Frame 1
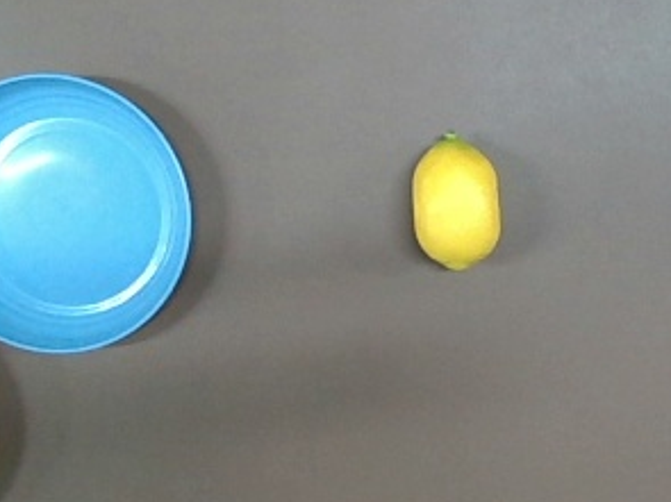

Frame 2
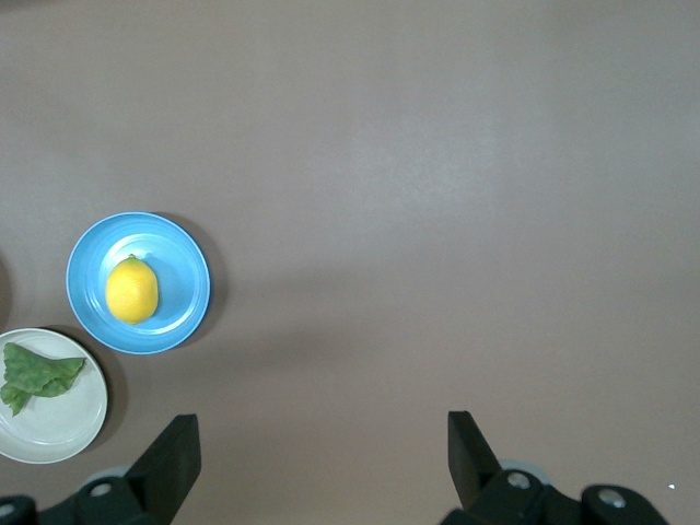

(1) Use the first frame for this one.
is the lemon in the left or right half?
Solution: right
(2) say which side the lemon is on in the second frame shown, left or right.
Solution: left
